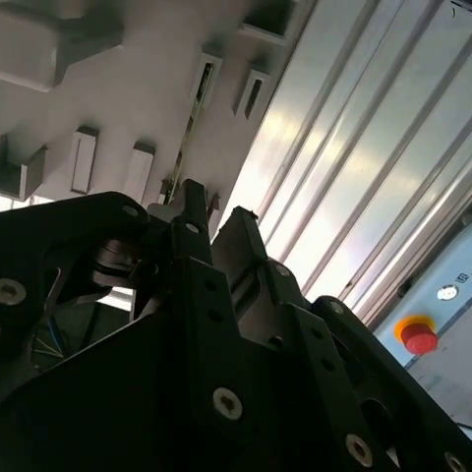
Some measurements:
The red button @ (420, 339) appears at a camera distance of 35.3cm.
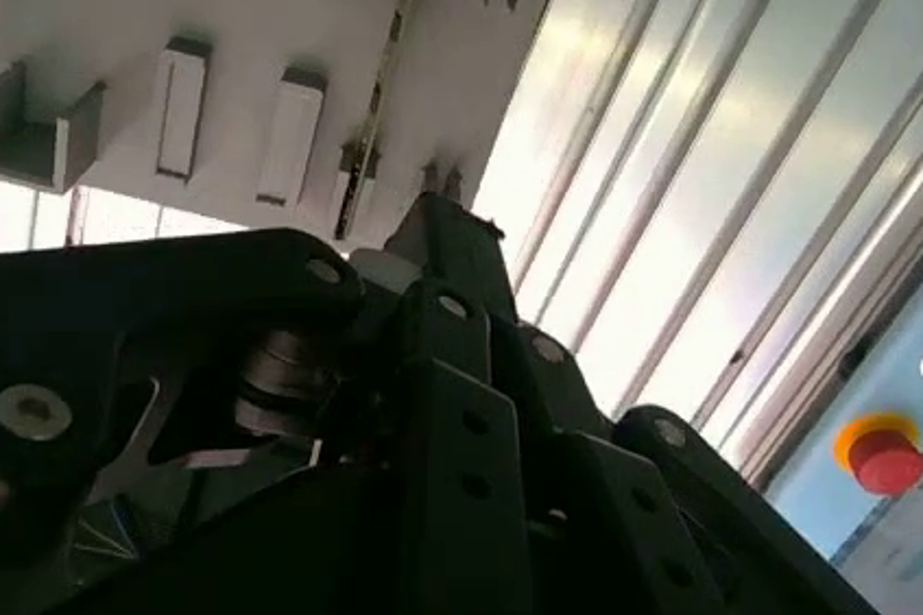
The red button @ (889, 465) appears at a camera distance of 37.7cm.
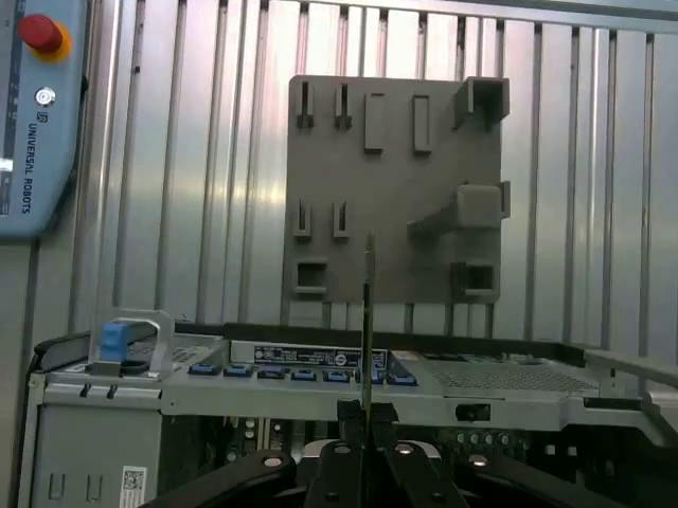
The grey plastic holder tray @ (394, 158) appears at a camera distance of 40.2cm.
